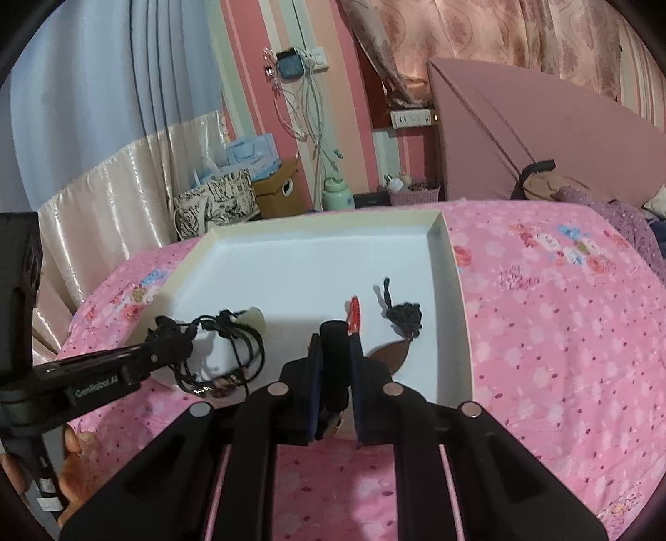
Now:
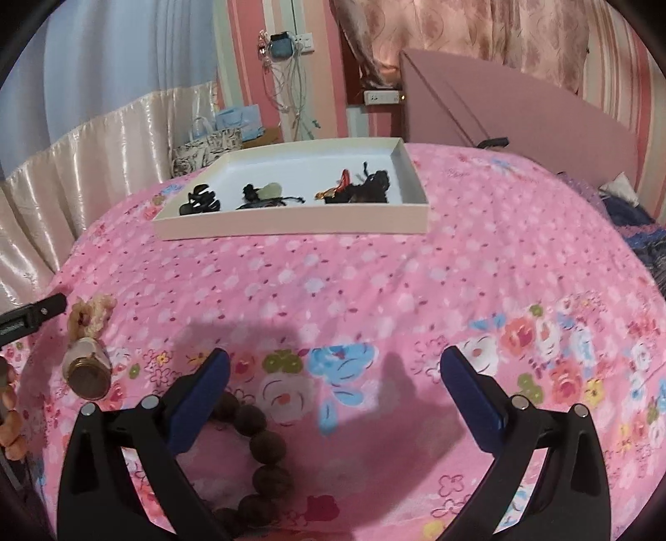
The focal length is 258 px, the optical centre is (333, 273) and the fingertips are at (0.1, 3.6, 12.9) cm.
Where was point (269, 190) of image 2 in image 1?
[249, 317]
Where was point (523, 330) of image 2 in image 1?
out of view
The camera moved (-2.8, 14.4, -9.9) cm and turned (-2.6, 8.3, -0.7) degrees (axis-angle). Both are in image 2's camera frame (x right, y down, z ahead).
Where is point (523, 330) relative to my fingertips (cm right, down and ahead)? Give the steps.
Match in image 1: out of view, so can't triangulate
Depth ~ 14.6 cm
Right of the camera ~ 13.8 cm
Down from the camera ~ 4.2 cm
From the fingertips = (right, down, depth) - fingertips = (13.8, 4.2, 14.6) - (0.1, 3.6, 12.9) = (13.7, 0.6, 1.7) cm
Would closing now pinch that exact spot? no
